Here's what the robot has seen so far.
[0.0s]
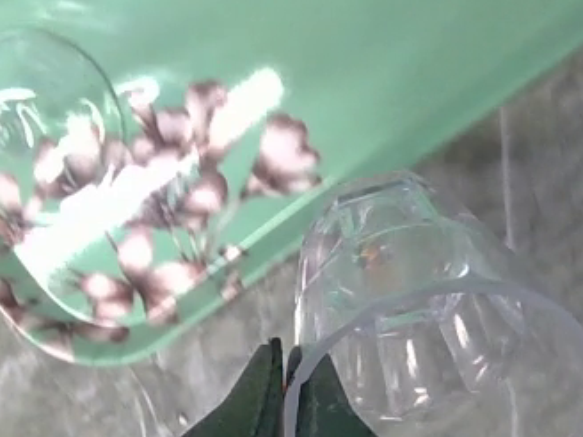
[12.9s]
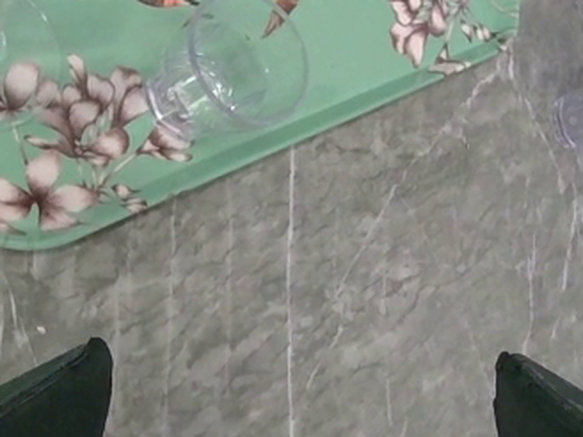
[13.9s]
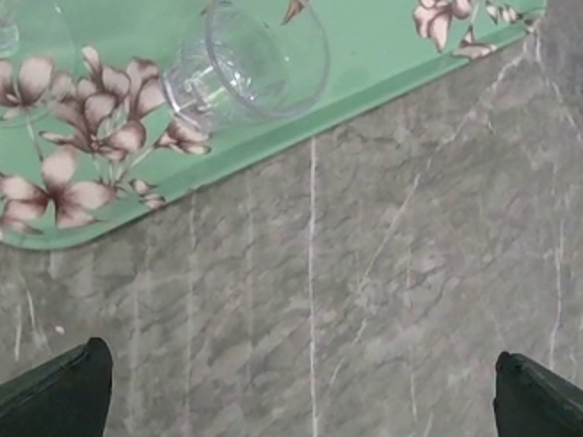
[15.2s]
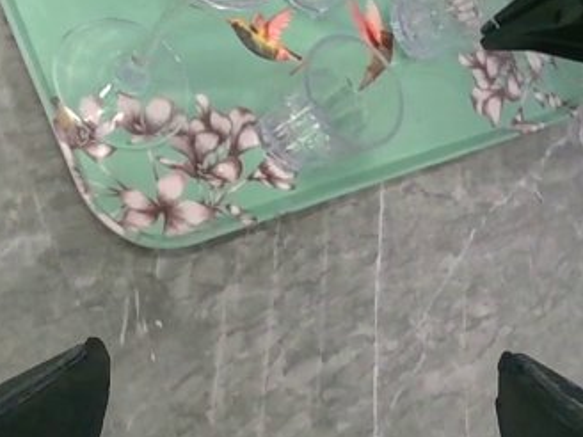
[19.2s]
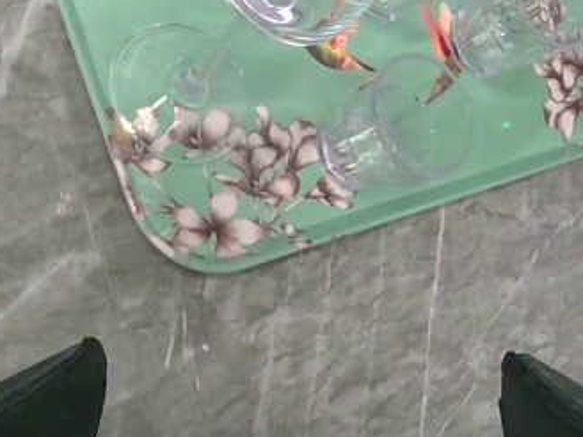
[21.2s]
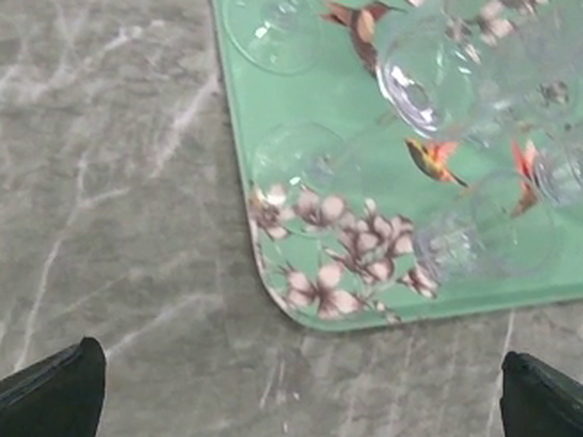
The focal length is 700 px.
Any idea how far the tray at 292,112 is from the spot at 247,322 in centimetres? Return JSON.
{"answer_cm": 13.5}

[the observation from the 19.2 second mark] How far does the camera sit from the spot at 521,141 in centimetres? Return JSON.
{"answer_cm": 47.7}

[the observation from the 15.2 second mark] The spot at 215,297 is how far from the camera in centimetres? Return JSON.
{"answer_cm": 38.4}

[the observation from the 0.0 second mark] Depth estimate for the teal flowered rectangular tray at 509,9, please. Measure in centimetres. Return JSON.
{"answer_cm": 23.9}

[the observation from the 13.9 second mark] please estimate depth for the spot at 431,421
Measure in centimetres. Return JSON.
{"answer_cm": 43.3}

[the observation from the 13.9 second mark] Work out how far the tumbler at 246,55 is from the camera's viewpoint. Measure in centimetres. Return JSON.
{"answer_cm": 38.4}

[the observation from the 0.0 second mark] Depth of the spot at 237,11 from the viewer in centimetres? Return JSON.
{"answer_cm": 25.4}

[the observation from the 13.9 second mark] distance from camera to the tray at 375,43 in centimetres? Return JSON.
{"answer_cm": 44.7}

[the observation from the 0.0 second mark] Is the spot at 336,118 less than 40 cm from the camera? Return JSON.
{"answer": true}

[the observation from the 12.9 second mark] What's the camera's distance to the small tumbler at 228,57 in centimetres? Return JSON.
{"answer_cm": 40.1}

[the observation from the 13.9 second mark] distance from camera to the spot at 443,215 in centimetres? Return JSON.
{"answer_cm": 46.4}

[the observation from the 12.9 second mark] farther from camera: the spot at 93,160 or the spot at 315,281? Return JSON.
{"answer": "spot at 315,281"}

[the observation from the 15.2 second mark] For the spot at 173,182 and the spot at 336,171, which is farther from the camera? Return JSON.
{"answer": "spot at 336,171"}

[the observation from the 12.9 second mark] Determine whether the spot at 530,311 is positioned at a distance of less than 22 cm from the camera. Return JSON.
{"answer": false}

